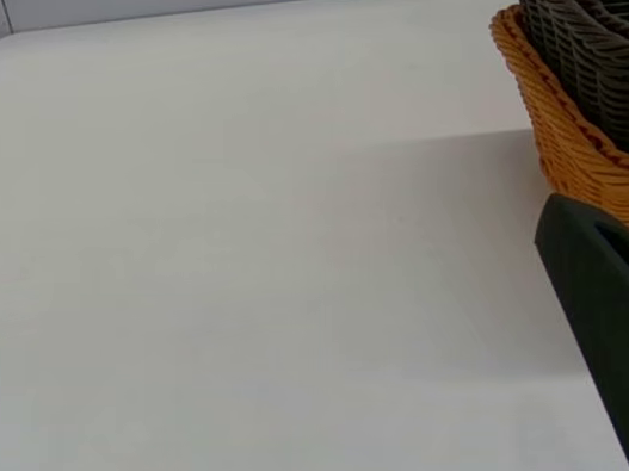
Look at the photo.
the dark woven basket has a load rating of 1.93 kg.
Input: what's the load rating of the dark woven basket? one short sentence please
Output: its load rating is 1.93 kg.
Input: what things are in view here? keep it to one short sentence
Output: there's a white surface, an orange-brown woven basket, a dark woven basket and a dark gripper part.
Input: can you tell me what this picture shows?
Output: it's a close view of a mostly empty white surface, with stacked woven baskets at the upper right and part of a dark gripper at the right edge.
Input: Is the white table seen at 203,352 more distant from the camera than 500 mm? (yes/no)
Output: No
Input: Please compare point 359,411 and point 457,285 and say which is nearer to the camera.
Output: Point 359,411
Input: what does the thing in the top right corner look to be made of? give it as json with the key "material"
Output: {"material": "woven wicker or rattan-style strands"}
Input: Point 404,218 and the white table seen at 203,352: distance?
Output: 152 mm
